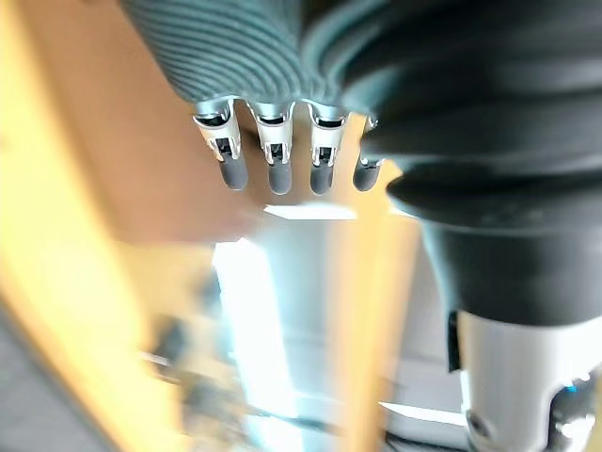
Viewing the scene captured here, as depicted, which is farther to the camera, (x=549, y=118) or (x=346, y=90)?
(x=346, y=90)

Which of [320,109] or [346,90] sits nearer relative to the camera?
[346,90]

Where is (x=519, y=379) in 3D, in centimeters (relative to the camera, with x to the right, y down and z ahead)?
(4.8, 3.3, 6.5)

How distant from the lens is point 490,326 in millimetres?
63

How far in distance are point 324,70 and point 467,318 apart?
6.6 cm

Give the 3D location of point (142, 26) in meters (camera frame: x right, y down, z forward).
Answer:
(-0.040, -0.050, 0.068)

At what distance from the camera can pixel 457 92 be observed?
0.047 metres

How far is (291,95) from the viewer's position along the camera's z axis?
77 mm

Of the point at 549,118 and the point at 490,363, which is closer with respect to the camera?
the point at 549,118

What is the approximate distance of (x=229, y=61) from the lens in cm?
7.2

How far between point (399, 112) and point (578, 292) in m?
0.046

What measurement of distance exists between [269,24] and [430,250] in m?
0.060

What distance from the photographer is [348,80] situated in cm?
6.1

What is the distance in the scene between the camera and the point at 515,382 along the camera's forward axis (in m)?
0.066

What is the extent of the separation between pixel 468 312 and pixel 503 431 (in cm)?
3.5

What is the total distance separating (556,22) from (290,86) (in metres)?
0.054

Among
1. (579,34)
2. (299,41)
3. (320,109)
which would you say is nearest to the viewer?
(579,34)

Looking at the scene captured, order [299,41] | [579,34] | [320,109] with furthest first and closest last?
[320,109] > [299,41] > [579,34]

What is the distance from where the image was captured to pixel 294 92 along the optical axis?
0.248ft

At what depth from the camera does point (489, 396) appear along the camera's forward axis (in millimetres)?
71

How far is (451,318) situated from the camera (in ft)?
0.236

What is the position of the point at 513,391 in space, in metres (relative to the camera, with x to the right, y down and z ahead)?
(0.048, 0.037, 0.067)
